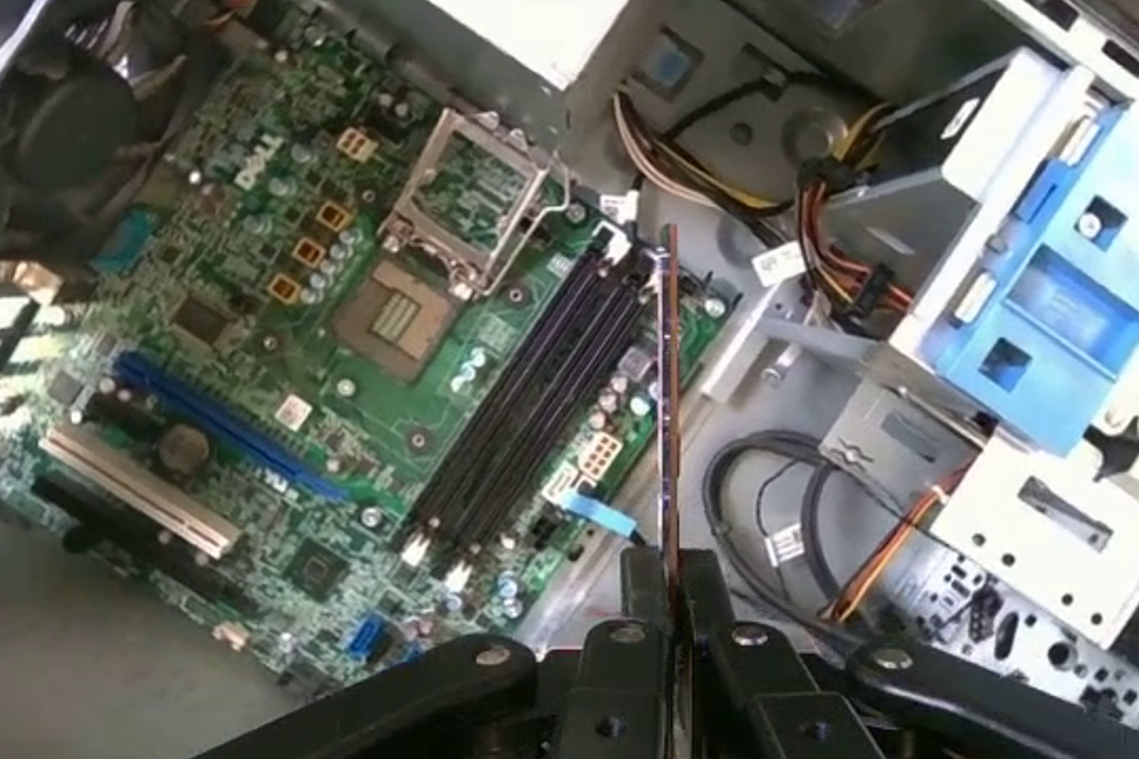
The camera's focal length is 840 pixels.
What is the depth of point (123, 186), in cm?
29.0
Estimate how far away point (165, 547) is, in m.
0.349
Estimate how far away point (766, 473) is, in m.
0.382
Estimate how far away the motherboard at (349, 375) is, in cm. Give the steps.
Actual size ~ 25.0 cm
Edge pixels: (200, 622), (501, 126)
Size in the image = sqrt((501 - 200)**2 + (622 - 126)**2) = 580 px
Depth = focal length * actual size / size in the image = 840 * 25.0 / 580 = 36.2 cm
